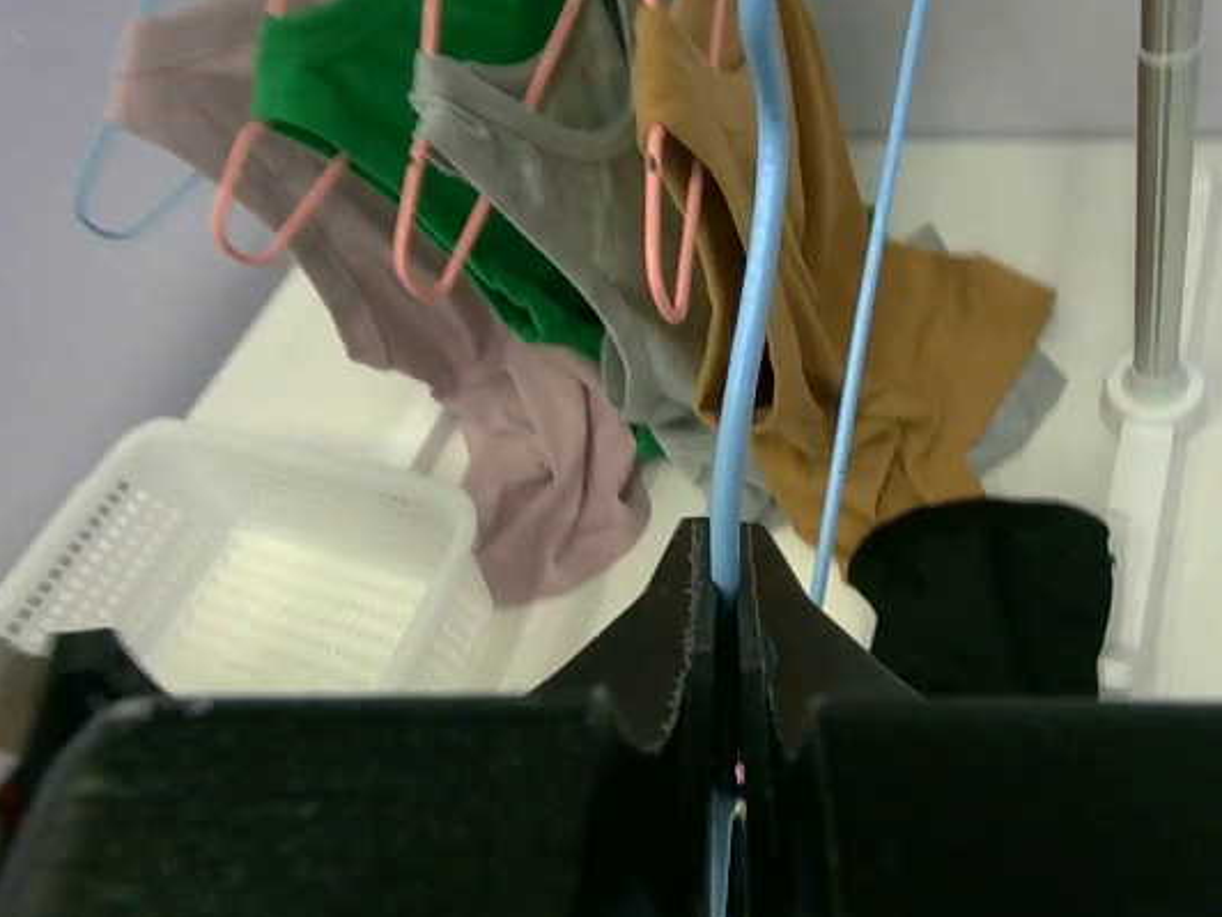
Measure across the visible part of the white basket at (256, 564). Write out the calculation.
Physical span: about 34.6 cm
Edge pixels: (43, 531), (517, 623)
Span in pixels = sqrt((517 - 43)^2 + (623 - 531)^2) = 483 px
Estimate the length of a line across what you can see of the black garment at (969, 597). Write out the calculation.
Physical span: about 13.0 cm
Edge pixels: (864, 597), (1110, 597)
Span in pixels = 1110 - 864 = 246 px
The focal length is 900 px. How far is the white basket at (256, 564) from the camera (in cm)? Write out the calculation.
Distance from the camera = focal length * physical span / span in pixels = 900 * 34.6 / 483 = 64.5 cm
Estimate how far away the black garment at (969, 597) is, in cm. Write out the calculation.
Distance from the camera = focal length * physical span / span in pixels = 900 * 13.0 / 246 = 47.6 cm
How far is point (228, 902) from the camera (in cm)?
2.9
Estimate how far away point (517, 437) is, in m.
0.66
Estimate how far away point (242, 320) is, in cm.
91.6
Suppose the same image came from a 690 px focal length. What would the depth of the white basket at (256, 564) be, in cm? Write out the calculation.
Distance from the camera = focal length * physical span / span in pixels = 690 * 34.6 / 483 = 49.4 cm
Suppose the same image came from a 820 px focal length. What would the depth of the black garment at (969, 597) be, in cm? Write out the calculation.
Distance from the camera = focal length * physical span / span in pixels = 820 * 13.0 / 246 = 43.3 cm
